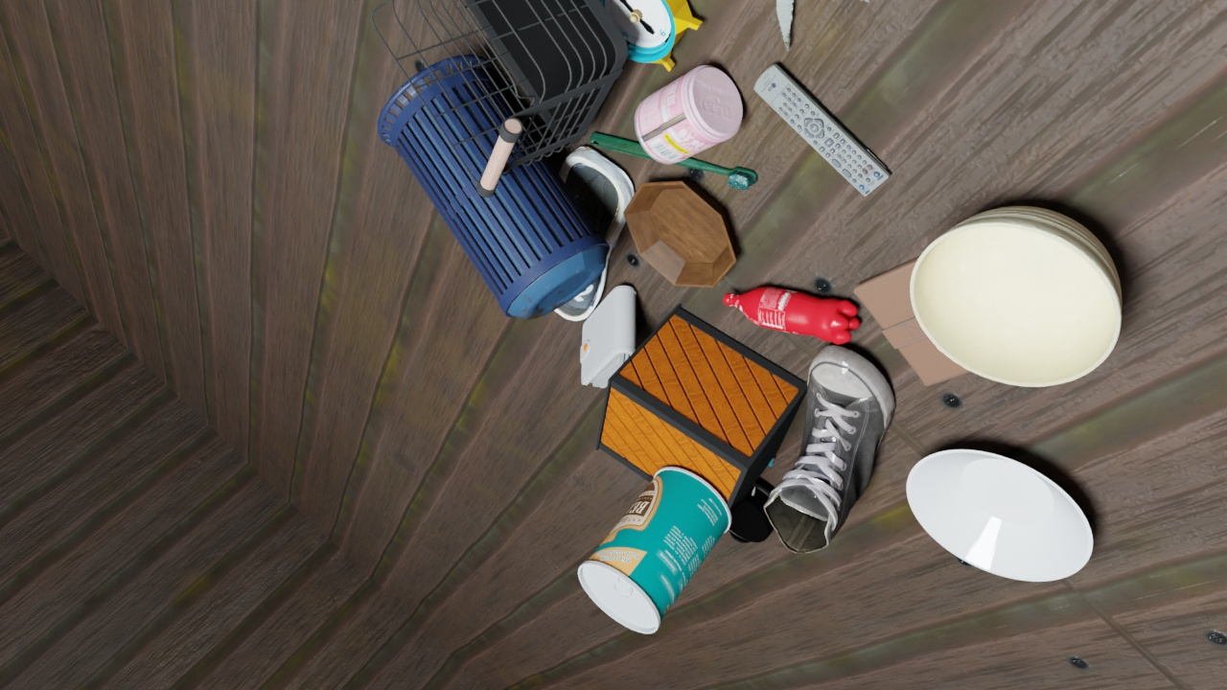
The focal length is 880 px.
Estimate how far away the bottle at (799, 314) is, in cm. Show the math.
Edge pixels: (723, 296), (859, 326)
Physical span ≈ 13.9 cm
Span in pixels = sqrt((859 - 723)^2 + (326 - 296)^2) = 139 px
Depth = focal length * physical span / span in pixels = 880 * 13.9 / 139 = 88.0 cm
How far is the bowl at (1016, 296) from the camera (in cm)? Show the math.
Edge pixels: (909, 296), (1121, 296)
Physical span ≈ 16.4 cm
Span in pixels = 1121 - 909 = 212 px
Depth = focal length * physical span / span in pixels = 880 * 16.4 / 212 = 68.1 cm
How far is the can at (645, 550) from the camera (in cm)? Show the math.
Edge pixels: (702, 478), (606, 615)
Physical span ≈ 17.7 cm
Span in pixels = sqrt((702 - 606)^2 + (615 - 478)^2) = 167 px
Depth = focal length * physical span / span in pixels = 880 * 17.7 / 167 = 93.3 cm
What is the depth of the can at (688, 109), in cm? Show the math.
Edge pixels: (641, 145), (737, 87)
Physical span ≈ 10.0 cm
Span in pixels = sqrt((737 - 641)^2 + (145 - 87)^2) = 112 px
Depth = focal length * physical span / span in pixels = 880 * 10.0 / 112 = 78.6 cm
